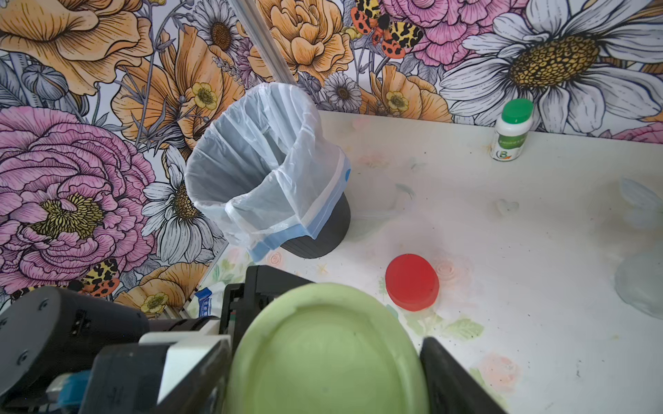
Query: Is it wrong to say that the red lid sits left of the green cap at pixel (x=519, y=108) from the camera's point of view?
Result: no
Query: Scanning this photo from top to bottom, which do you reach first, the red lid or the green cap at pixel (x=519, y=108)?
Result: the green cap
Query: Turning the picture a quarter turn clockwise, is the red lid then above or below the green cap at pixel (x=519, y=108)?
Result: above
